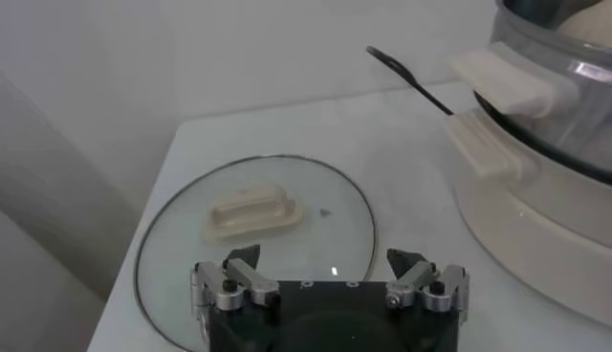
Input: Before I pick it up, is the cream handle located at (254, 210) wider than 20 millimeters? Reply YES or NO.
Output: YES
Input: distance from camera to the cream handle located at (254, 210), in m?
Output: 0.339 meters
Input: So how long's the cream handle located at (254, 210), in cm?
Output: 9.8 centimeters
